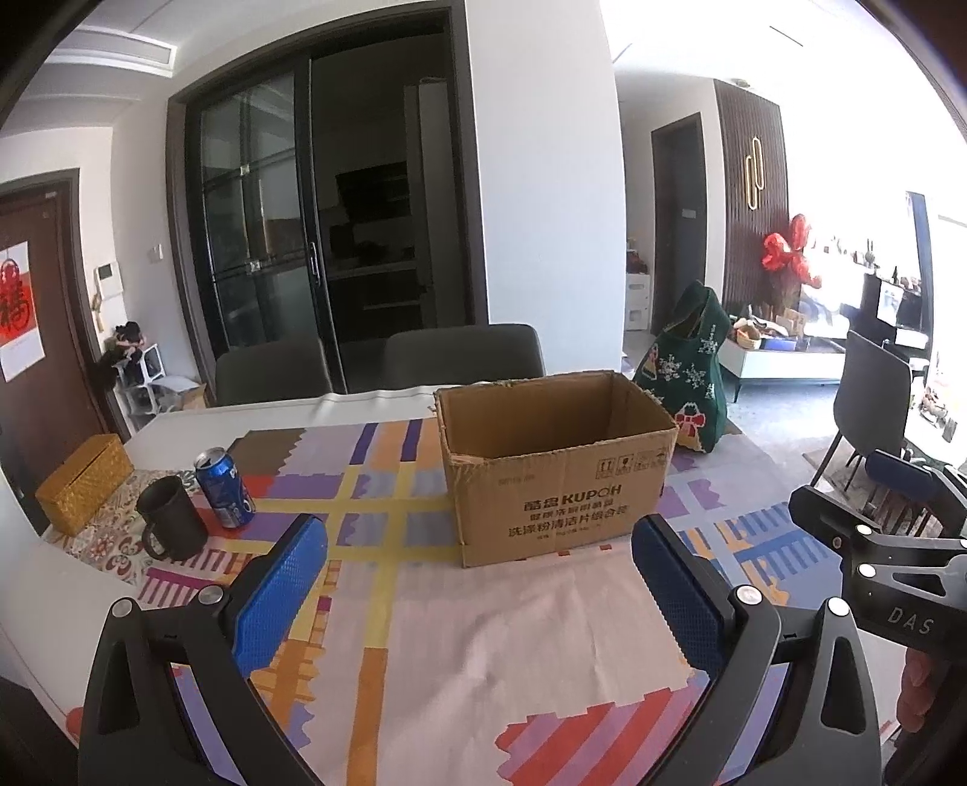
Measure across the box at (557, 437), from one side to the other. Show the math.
Physical size ≈ 20.3 cm
Edge pixels: (549, 376), (574, 547)
Size in the image = sqrt((574 - 549)^2 + (547 - 376)^2) = 173 px
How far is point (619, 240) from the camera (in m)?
1.343
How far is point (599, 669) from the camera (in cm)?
25.9
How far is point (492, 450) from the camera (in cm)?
47.8
